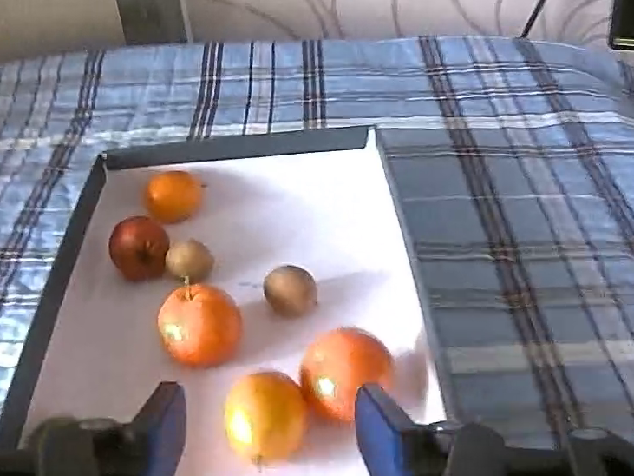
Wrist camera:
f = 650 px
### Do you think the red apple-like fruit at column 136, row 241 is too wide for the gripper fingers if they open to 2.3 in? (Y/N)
N

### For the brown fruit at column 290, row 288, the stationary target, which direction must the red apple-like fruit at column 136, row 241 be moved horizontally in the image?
right

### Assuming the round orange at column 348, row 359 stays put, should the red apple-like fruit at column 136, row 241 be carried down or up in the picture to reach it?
down

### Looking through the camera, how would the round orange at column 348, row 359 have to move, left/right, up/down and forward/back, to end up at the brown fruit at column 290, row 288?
left 0.8 in, up 0.9 in, forward 2.4 in

